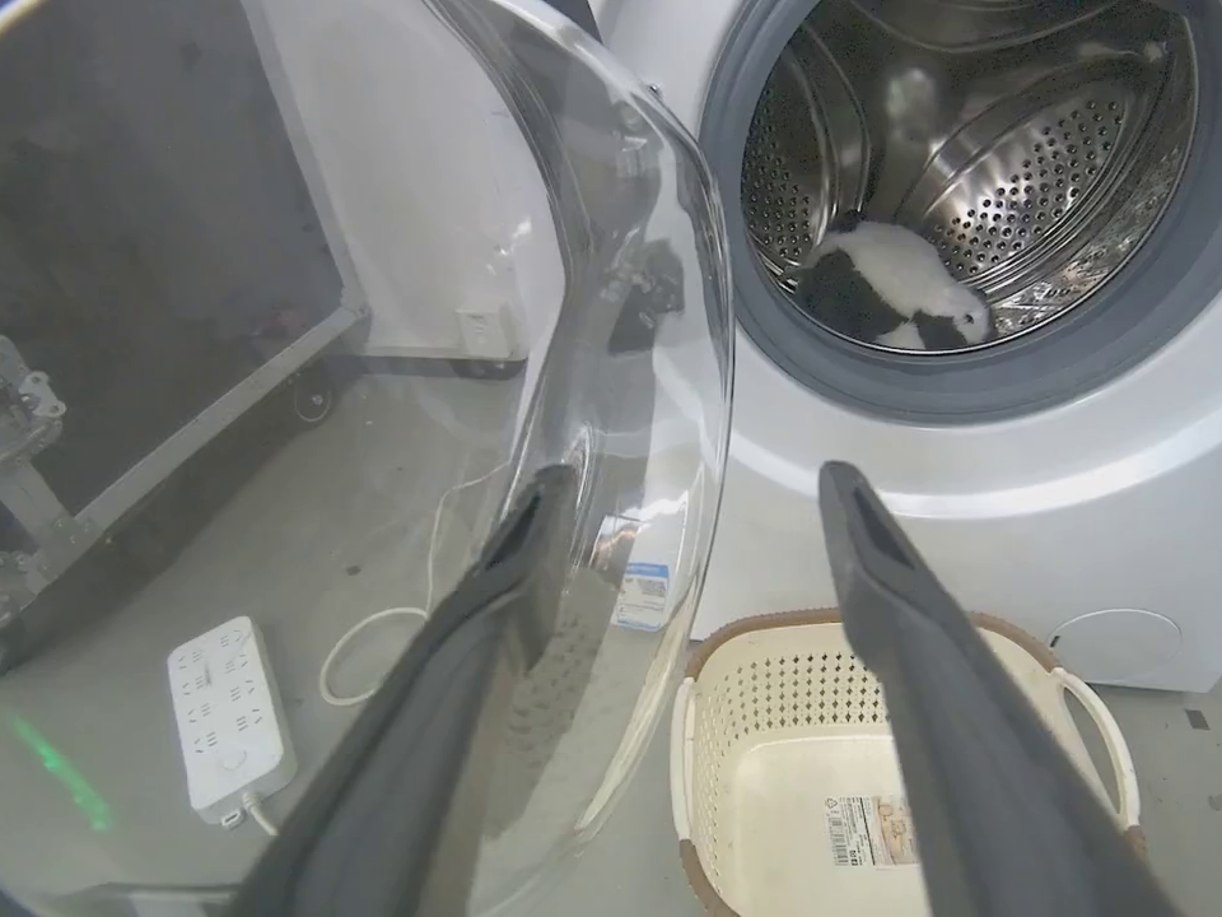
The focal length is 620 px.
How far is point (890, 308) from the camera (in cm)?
61.6
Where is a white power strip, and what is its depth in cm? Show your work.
Position in the image: (225, 712)
Opposite edges: (179, 739), (286, 719)
Apparent size = √((286 − 179)² + (739 − 719)²) = 109 px
Real size ≈ 11.1 cm
Depth = focal length × real size ÷ apparent size = 620 × 11.1 ÷ 109 = 63.1 cm
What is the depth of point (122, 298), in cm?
73.4
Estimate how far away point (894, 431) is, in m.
0.484
